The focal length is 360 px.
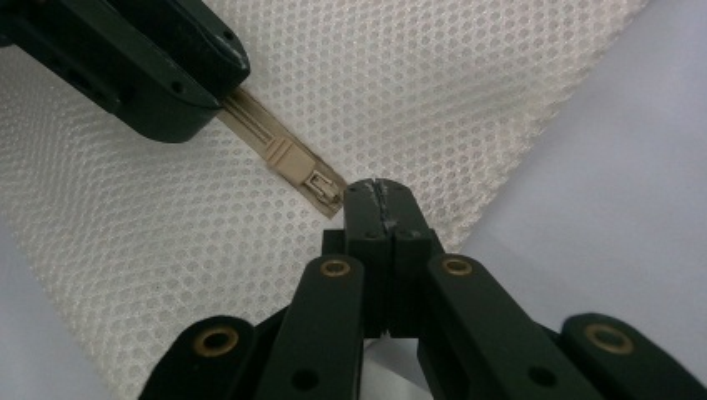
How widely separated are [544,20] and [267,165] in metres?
0.093

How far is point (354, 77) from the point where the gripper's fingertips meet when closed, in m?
0.046

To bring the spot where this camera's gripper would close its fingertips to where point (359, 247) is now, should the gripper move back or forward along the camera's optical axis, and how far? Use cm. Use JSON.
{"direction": "back", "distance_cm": 4.3}

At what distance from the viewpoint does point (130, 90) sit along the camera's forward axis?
85 millimetres

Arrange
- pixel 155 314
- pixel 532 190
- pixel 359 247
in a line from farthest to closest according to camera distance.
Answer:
pixel 532 190, pixel 155 314, pixel 359 247

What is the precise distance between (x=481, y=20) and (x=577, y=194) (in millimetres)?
62

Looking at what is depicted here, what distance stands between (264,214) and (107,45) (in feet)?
0.175

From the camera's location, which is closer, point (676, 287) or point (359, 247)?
point (359, 247)

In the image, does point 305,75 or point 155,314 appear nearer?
point 155,314

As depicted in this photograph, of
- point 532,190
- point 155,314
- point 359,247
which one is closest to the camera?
point 359,247

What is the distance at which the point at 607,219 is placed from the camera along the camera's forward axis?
110 millimetres

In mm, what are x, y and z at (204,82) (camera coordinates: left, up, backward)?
(44, 34, -106)

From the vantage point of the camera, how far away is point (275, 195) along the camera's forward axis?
0.349 ft

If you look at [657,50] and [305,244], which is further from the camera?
[657,50]

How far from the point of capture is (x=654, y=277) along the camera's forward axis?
0.336 feet

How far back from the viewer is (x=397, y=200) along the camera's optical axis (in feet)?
0.286

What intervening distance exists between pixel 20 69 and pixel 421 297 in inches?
6.50

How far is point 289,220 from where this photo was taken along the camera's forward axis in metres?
0.103

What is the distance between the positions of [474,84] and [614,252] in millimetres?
65

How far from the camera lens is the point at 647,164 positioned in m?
0.116

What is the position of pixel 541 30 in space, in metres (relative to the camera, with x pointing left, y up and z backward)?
(-0.056, 0.050, -0.106)

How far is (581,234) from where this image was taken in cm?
10.9

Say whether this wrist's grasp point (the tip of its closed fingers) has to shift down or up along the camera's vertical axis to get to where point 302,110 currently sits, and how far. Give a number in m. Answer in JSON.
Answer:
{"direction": "up", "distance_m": 0.035}

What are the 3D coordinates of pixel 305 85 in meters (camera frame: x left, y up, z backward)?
(0.015, 0.036, -0.116)

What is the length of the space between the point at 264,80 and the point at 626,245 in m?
0.122

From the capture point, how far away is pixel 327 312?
2.17 inches

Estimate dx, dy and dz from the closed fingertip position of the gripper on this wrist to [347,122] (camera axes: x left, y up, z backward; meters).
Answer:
(0.010, 0.031, 0.000)
